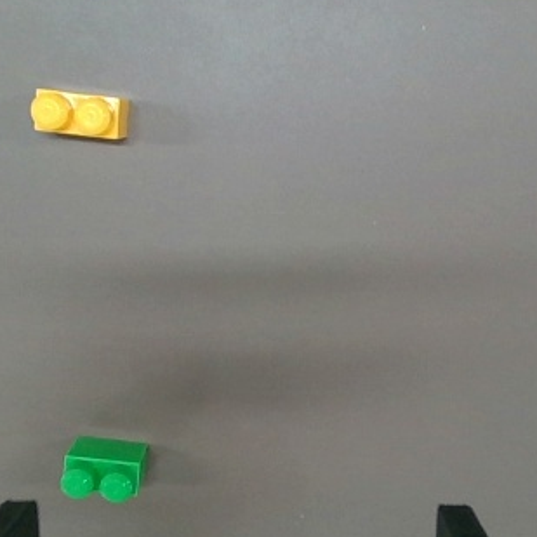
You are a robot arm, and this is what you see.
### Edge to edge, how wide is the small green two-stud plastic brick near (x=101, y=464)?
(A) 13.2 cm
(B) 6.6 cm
(B) 6.6 cm

